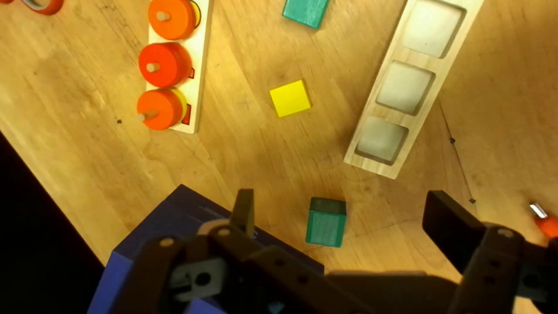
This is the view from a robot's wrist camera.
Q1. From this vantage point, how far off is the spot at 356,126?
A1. 303 mm

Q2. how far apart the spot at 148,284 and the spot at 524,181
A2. 338 mm

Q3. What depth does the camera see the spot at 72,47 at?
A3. 324 mm

